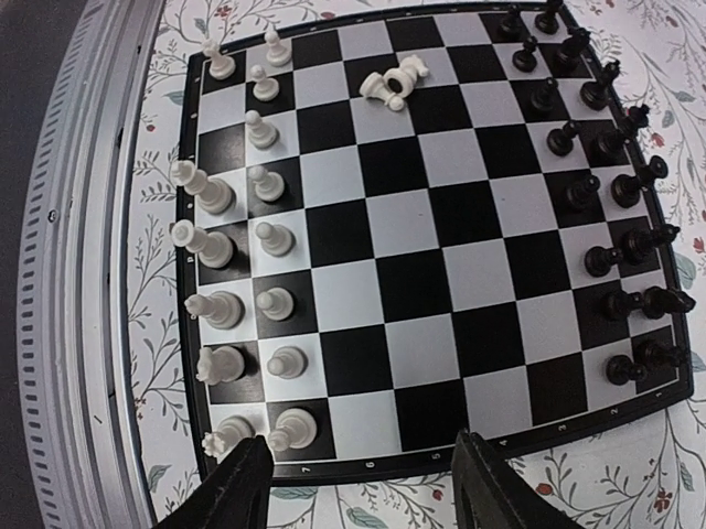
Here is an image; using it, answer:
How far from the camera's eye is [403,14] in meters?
0.21

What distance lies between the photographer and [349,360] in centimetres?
17.3

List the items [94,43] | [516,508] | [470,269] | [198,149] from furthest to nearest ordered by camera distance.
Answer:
[94,43] > [198,149] > [470,269] > [516,508]

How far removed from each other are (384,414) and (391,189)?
111mm

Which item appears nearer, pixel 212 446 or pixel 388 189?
pixel 212 446

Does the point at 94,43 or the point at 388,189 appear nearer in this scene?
the point at 388,189

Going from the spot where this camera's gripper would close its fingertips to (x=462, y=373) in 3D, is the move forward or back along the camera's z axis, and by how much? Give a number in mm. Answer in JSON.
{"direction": "forward", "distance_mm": 72}

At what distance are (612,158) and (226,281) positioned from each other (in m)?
0.23

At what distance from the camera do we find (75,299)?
8.50 inches

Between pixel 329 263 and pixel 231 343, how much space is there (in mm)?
64

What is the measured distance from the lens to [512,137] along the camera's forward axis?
0.608 ft

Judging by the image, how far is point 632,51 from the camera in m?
0.21

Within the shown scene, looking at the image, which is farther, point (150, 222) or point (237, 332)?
point (150, 222)

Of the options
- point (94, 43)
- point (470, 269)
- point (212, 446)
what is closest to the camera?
point (212, 446)

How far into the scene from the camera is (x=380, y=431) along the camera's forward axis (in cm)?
16.4

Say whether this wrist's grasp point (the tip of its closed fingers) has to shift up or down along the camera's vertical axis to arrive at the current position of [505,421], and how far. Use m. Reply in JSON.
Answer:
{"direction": "down", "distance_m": 0.024}

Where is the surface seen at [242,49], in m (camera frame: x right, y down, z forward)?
(-0.077, -0.146, 0.222)

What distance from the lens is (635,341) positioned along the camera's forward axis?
15.6cm

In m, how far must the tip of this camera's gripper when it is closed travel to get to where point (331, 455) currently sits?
0.08

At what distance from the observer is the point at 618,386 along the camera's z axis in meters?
0.15

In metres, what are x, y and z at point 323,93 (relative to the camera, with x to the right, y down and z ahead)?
(-0.018, -0.098, 0.204)

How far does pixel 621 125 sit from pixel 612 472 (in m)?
0.19

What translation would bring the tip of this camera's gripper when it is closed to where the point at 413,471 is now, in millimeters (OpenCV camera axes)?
(26, 47, 65)

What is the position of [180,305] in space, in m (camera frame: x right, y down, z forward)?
(-0.094, 0.024, 0.188)

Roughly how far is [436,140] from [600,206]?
0.10m

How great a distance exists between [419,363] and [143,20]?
37.7cm

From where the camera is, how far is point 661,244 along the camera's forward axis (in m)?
0.14
